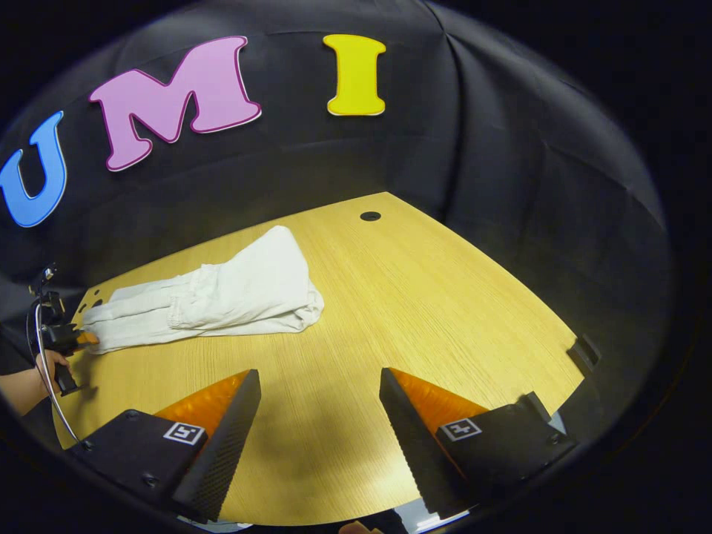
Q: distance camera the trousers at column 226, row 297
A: 36.1 cm from the camera.
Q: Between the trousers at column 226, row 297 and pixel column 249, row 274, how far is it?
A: They're about 6.5 cm apart.
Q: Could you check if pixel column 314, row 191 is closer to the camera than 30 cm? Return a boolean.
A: false
